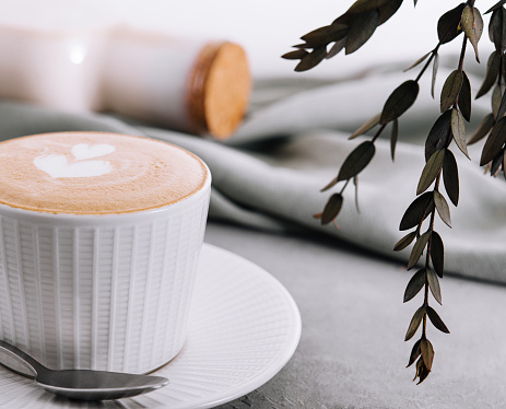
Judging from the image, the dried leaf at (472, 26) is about 2.1cm long.
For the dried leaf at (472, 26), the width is 0.7cm.
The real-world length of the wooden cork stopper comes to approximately 7.3cm.
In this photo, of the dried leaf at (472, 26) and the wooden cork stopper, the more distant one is the wooden cork stopper.
